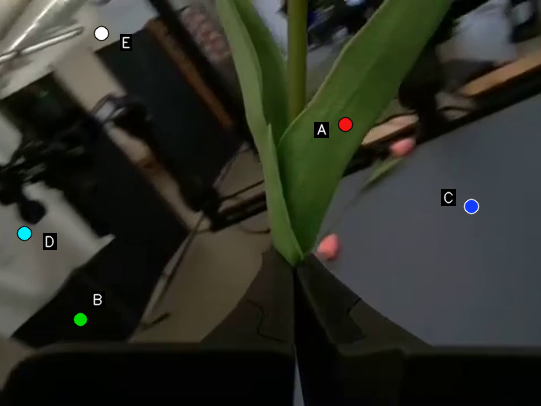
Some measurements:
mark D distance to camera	204 cm.
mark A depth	10 cm.
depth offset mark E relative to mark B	267 cm.
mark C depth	59 cm.
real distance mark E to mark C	552 cm.
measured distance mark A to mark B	252 cm.
